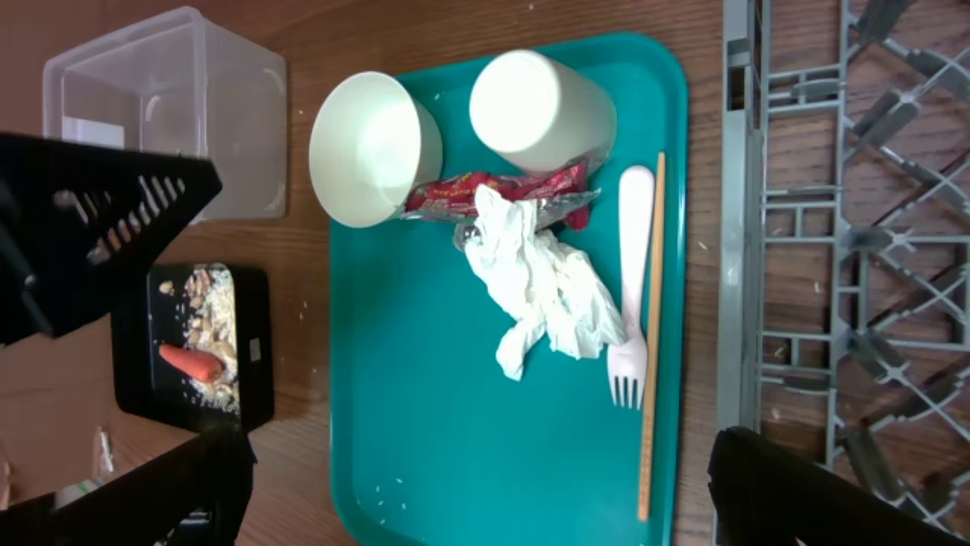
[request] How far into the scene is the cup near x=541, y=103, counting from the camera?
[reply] 27 centimetres or so.
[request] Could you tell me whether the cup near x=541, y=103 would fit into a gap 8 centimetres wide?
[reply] yes
